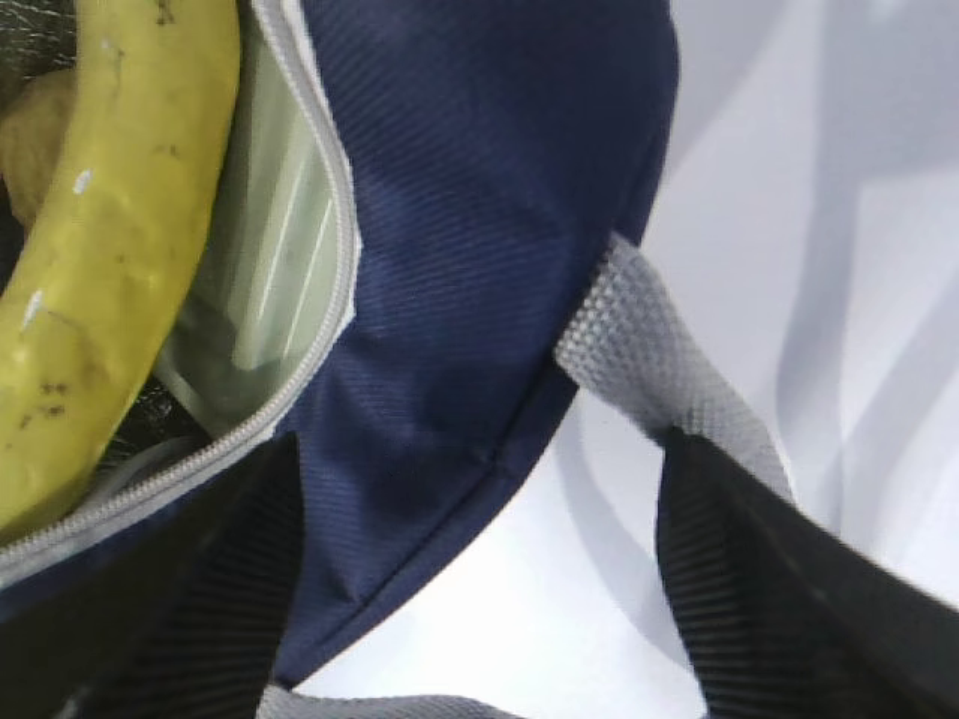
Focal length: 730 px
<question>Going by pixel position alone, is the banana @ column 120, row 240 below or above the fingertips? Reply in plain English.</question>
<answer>The banana @ column 120, row 240 appears above the fingertips in the frame.</answer>
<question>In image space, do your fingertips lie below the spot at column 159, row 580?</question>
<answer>No.</answer>
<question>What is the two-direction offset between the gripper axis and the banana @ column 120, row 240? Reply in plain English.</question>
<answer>To center the banana @ column 120, row 240 on the tool axis, the gripper moves 7.7cm to the left and 2.4cm up.</answer>
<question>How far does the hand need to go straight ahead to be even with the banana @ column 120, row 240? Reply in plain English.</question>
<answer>The forward distance from the fingertips along the tool axis to the banana @ column 120, row 240 is 6.0cm.</answer>
